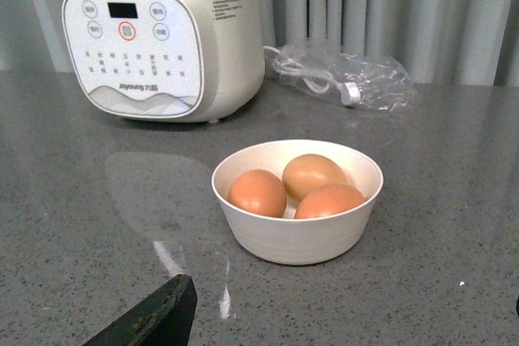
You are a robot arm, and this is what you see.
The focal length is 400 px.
How far ahead, along the approach direction, is the white bowl @ (296, 234) from the gripper fingers? Roughly is fine. Say it as you would aloud.
five inches
Based on this wrist cam shot, is the white bowl @ (296, 234) left of where the TCP is now?
yes
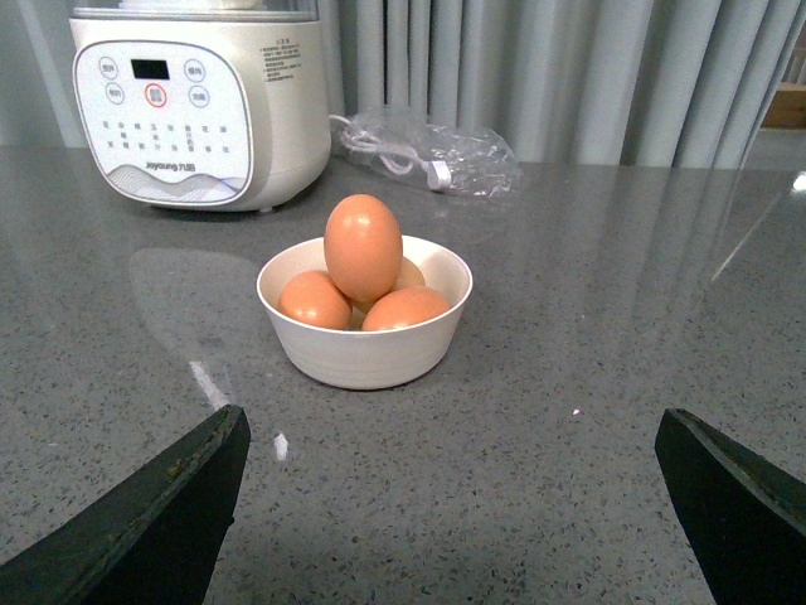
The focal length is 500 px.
How far ahead, along the approach direction, is the white bowl @ (367, 359) from the gripper fingers? Roughly is fine. Say it as you would aloud.
five inches
Based on this wrist cam shot, is the white bowl @ (367, 359) left of where the TCP is now?
yes
